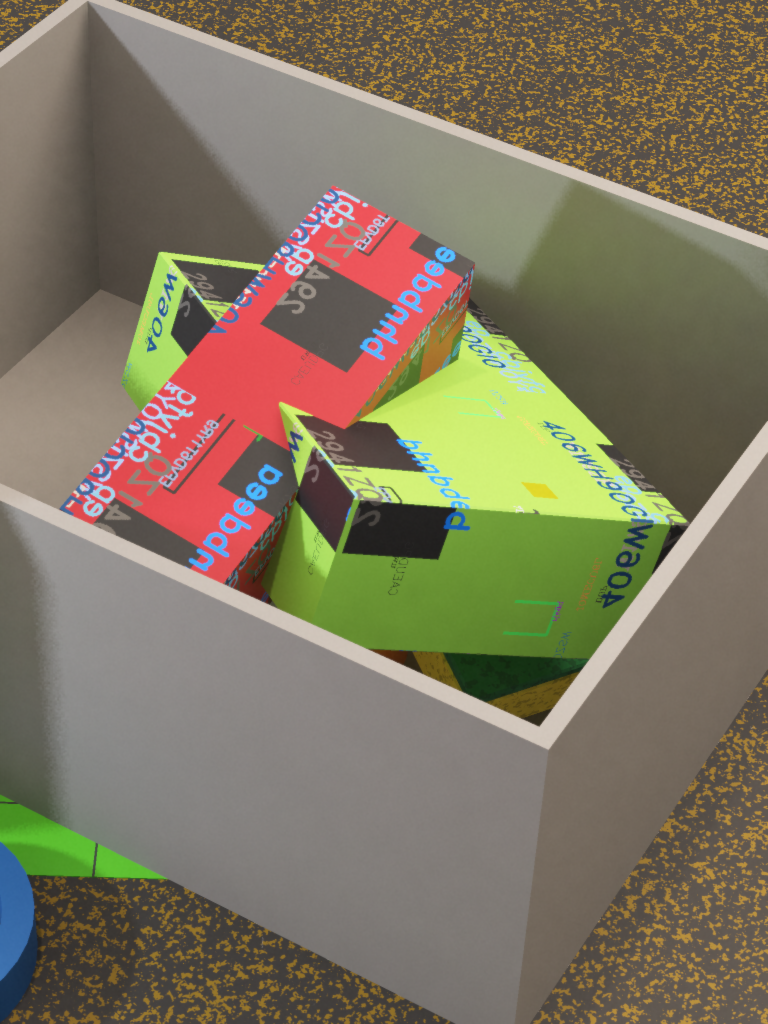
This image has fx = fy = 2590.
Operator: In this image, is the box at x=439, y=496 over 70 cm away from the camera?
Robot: yep
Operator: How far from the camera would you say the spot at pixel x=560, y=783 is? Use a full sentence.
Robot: The spot at pixel x=560, y=783 appears at a camera distance of 88.8 cm.
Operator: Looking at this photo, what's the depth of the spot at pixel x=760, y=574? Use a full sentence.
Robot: The camera is separated from the spot at pixel x=760, y=574 by 104.1 cm.
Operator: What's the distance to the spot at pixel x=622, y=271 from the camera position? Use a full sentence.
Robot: From the viewpoint of this photo, the spot at pixel x=622, y=271 is 111.2 cm away.
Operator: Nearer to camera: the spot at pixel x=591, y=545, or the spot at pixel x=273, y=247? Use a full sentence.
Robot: Weighing the spot at pixel x=591, y=545 against the spot at pixel x=273, y=247 for camera distance, the nearer is the spot at pixel x=591, y=545.
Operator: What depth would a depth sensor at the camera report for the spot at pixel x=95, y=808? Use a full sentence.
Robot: The spot at pixel x=95, y=808 lies at roughly 102.5 cm from the camera.
